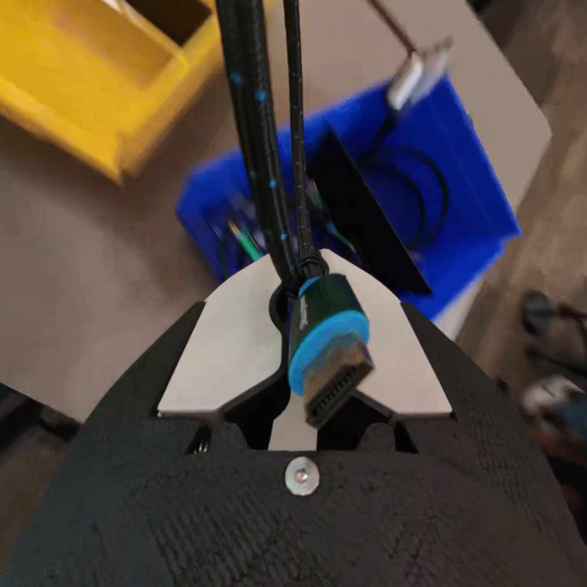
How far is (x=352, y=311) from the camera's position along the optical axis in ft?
0.217

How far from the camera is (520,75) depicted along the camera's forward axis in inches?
61.76

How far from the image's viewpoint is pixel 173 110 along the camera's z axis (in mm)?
247

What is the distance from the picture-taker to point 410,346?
0.080 metres

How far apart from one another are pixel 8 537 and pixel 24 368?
1017mm

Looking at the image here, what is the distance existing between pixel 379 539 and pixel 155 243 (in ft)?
0.939

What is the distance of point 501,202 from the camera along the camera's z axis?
0.308m

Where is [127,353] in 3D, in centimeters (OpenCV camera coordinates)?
(-14.7, 5.1, 27.4)

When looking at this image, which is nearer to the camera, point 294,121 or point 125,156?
point 294,121

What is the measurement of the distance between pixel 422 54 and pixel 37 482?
1274 mm

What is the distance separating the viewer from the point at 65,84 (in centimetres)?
25.1

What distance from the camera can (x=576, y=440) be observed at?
1.350m

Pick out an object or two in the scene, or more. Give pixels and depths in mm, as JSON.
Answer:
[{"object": "light blue collar", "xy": [324, 323], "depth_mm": 65}, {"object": "yellow bin", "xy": [68, 34], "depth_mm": 250}, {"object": "blue bin", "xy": [448, 156], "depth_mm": 319}]

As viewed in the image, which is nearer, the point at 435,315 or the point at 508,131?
the point at 435,315

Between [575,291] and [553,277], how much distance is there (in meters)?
0.234

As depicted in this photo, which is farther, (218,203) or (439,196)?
(439,196)

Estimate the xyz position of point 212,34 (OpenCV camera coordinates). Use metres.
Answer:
(-0.059, -0.190, 0.202)

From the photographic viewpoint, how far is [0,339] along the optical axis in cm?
24.3
